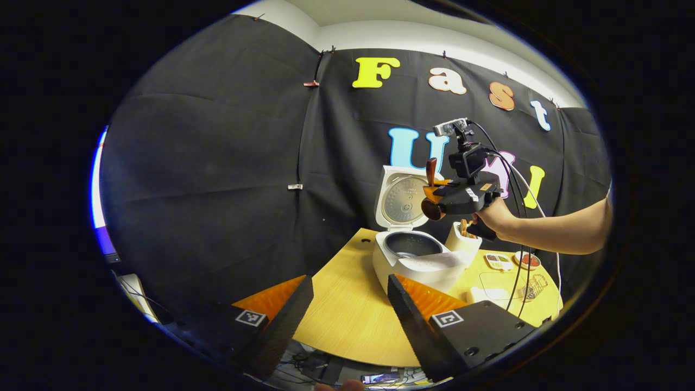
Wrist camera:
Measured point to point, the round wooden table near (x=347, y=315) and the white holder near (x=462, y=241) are 52.8 cm apart.
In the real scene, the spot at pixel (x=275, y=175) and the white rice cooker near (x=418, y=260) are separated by 77.4 cm, point to point.
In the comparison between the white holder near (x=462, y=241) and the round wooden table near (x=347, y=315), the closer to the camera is the round wooden table.
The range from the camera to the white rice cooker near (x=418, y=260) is 39.9 cm.
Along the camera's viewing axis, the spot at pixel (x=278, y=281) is 95.0 cm out.
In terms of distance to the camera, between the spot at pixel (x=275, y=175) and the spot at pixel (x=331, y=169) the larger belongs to the spot at pixel (x=331, y=169).
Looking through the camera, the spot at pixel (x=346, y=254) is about 69.8 cm away.
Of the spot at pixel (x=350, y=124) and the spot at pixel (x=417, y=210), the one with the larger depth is the spot at pixel (x=350, y=124).
